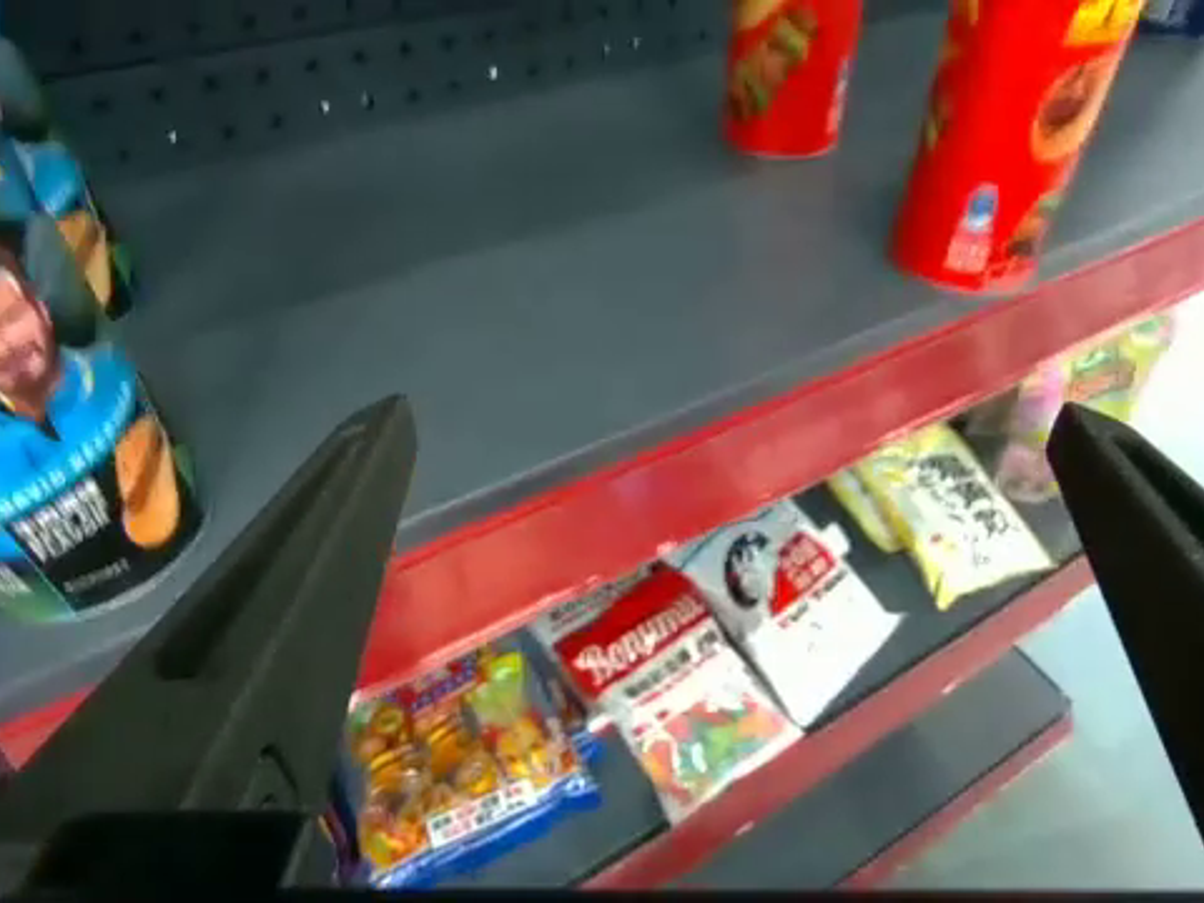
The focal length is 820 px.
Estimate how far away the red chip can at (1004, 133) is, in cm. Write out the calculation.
Actual span ≈ 6.0 cm
Opposite edges: (929, 114), (1080, 153)
Span in pixels = √((1080 − 929)² + (153 − 114)²) = 156 px
Distance = focal length × actual span ÷ span in pixels = 820 × 6.0 ÷ 156 = 31.5 cm
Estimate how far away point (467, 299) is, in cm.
33.6
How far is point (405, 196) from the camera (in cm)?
39.8
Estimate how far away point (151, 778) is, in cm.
6.5
